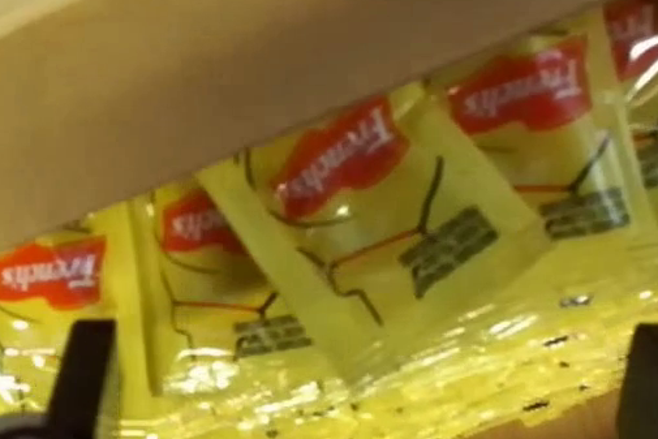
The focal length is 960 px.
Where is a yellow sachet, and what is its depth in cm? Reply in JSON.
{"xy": [386, 227], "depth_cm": 16.9}
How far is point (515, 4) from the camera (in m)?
0.153
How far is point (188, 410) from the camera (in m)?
0.201
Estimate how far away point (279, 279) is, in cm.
17.4
